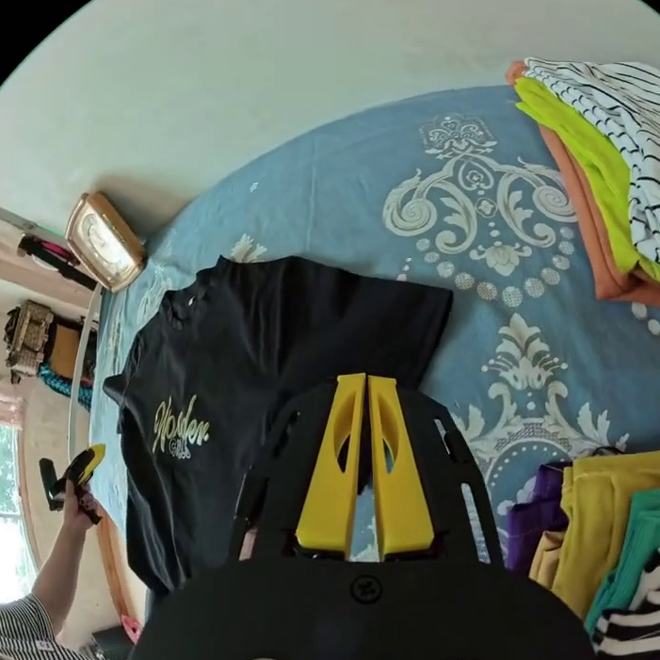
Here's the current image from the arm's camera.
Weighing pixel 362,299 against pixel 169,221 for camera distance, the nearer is pixel 362,299.
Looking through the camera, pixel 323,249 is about 50.4cm away.
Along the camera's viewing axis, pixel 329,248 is 49.7cm out.
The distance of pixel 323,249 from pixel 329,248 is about 1.3cm.
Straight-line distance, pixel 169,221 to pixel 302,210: 94.3cm.
